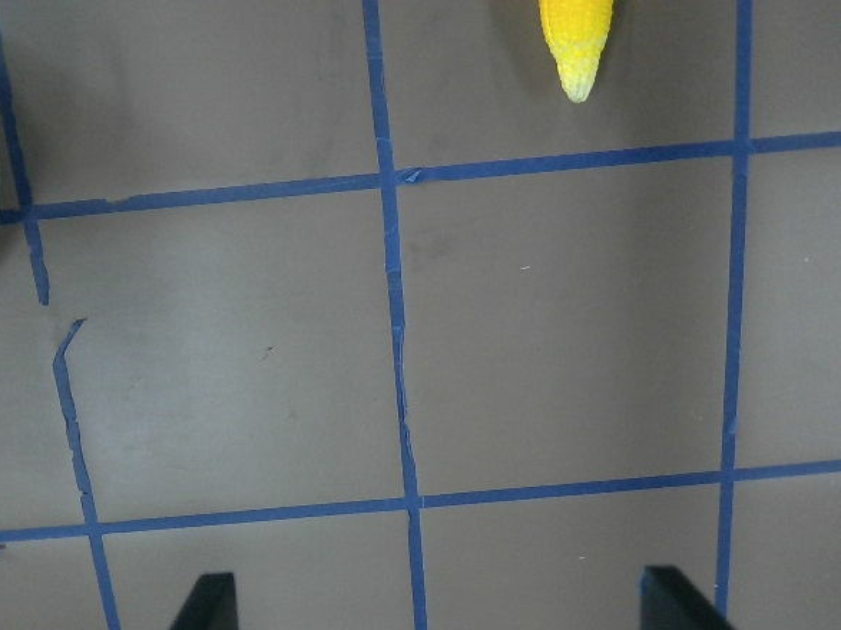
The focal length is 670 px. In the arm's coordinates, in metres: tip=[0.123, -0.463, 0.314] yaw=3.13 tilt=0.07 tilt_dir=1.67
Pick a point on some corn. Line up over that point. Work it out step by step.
Corn: pixel (575, 25)
Going straight down, the gripper lands at: (401, 348)
Gap right in the picture ~ 0.103 m
Gap up in the picture ~ 0.199 m
Picture right, in the arm's axes = (cos(yaw), sin(yaw)) = (cos(3.13), sin(3.13)) = (-1.000, 0.012)
Picture up, in the arm's axes = (-sin(yaw), cos(yaw)) = (-0.012, -1.000)
Move = gap right * picture right + gap up * picture up = 0.103 * (-1.000, 0.012) + 0.199 * (-0.012, -1.000) = (-0.105, -0.198) m
New position = tip + move = (0.123, -0.463) + (-0.105, -0.198) = (0.018, -0.661) m
Distance to move = sqrt((-0.105)**2 + (-0.198)**2) = 0.224 m
Lined up before moving (within 0.02 m)? 0.224 >= 0.02, so no
